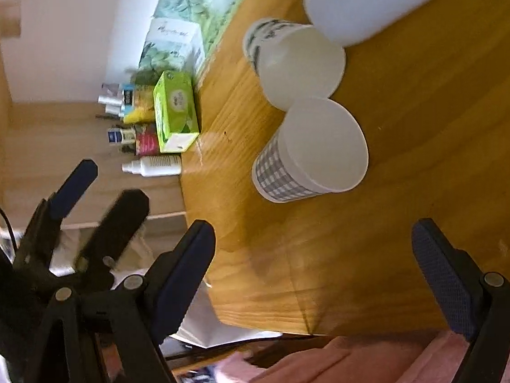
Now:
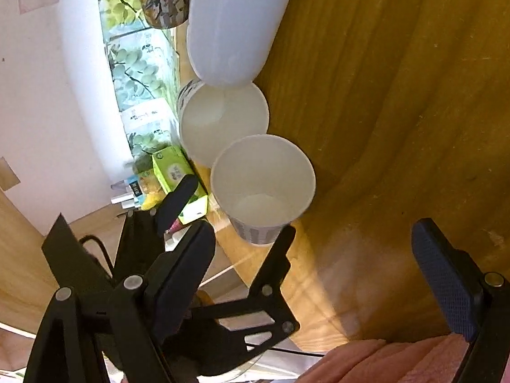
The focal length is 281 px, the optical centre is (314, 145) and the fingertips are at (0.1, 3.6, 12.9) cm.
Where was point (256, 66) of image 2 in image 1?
[361, 36]
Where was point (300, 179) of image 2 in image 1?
[351, 153]
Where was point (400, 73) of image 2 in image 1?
[487, 96]
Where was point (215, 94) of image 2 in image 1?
[306, 41]
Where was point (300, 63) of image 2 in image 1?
[399, 52]
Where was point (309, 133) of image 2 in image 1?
[373, 110]
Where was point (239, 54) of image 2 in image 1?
[361, 20]
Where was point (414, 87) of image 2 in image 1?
[491, 111]
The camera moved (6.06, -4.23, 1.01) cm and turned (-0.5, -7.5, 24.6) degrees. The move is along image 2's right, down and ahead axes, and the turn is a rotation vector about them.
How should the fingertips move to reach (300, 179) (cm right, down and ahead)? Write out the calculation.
Match in image 1: (351, 153)
Lens distortion: small
Corrected for the turn = (351, 153) rotated by (0.5, 7.5, -24.6) degrees = (388, 126)
Disparity in x = 388 - 300 = 88 px
Pixels from centre = 388 - 314 = 74 px
Depth = (focal length · move right - pixels from centre · move ahead) / disparity = (281 · 6.06 - 74 · 1.01) / 88 = (1702.86 - 74.74) / 88 = 1628.12 / 88 = 18.5 cm
Right of the camera = (x - centre x) · depth / focal length = (300 - 314) · 18.5 / 281 = -0.9 cm
Down from the camera = (y - centre y) · depth / focal length = (179 - 145) · 18.5 / 281 = 2.2 cm
Offset = (right, down, depth) - fingertips = (-0.9, 2.2, 18.5) - (0.1, 3.6, 12.9) = (-1.0, -1.4, 5.6) cm
If I closed now, would that point be between the fingertips? no
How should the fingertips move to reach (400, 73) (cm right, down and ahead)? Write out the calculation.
Match in image 1: (487, 96)
Lens distortion: too large to triangulate
Depth by eye ≈ 12.4 cm
Right of the camera ≈ 4.0 cm
Down from the camera ≈ -3.3 cm
Offset = (right, down, depth) - fingertips = (4.0, -3.3, 12.4) - (0.1, 3.6, 12.9) = (3.9, -6.9, -0.5) cm
If I closed now, would that point be between the fingertips? no
